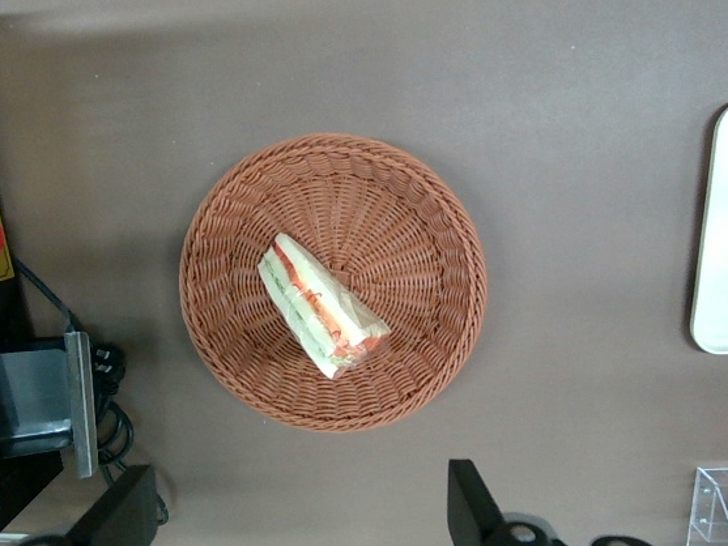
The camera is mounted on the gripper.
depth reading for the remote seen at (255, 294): no remote in this image
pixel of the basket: (409, 222)
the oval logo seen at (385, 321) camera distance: no oval logo in view
